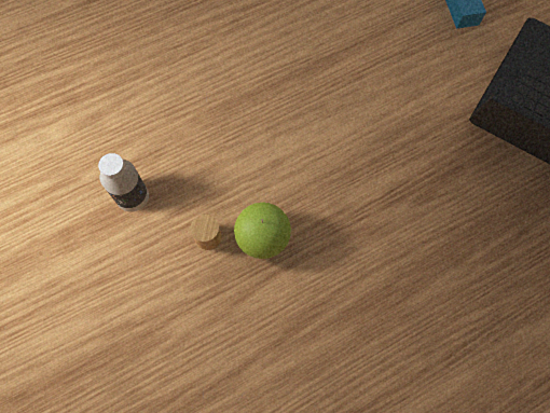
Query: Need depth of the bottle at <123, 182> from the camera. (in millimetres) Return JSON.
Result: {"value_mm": 676}
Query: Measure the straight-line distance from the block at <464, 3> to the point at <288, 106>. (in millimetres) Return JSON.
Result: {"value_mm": 339}
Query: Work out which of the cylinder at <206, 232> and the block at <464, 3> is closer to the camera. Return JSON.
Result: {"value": "cylinder"}
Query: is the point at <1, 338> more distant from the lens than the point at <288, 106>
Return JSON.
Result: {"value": false}
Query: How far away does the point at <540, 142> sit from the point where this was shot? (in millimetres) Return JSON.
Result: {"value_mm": 679}
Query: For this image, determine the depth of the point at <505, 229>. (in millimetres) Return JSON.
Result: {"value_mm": 749}
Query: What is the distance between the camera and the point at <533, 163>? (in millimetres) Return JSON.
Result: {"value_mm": 786}
